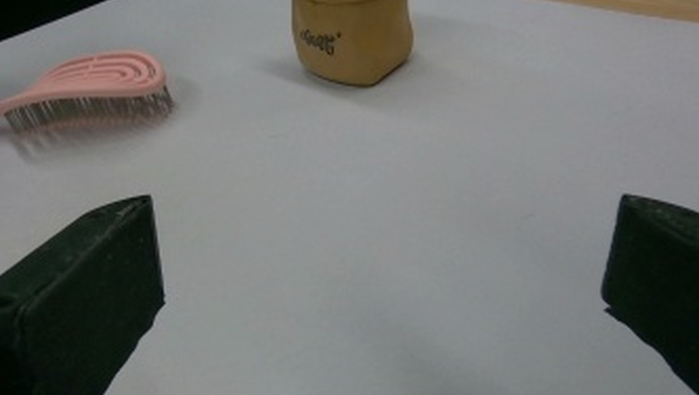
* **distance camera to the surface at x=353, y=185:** 23.8 cm
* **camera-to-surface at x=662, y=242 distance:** 6.8 cm
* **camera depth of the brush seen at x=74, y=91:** 29.8 cm
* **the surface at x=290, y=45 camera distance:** 37.8 cm
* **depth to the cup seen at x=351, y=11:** 27.1 cm
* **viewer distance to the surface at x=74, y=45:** 45.9 cm
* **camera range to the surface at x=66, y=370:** 6.5 cm
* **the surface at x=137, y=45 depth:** 43.0 cm
